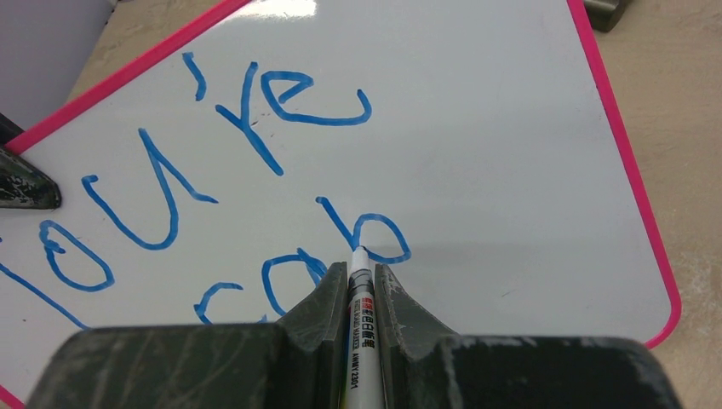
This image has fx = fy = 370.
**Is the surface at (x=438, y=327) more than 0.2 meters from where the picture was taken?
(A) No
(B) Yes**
A

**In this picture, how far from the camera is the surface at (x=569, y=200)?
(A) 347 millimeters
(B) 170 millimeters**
B

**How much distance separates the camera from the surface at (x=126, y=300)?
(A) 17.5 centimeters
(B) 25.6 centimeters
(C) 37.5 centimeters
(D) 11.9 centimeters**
A

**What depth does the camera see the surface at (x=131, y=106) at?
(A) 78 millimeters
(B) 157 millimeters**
B

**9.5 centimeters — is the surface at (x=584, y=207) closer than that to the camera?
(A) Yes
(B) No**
B

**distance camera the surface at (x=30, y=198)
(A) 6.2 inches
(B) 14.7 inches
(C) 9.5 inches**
A

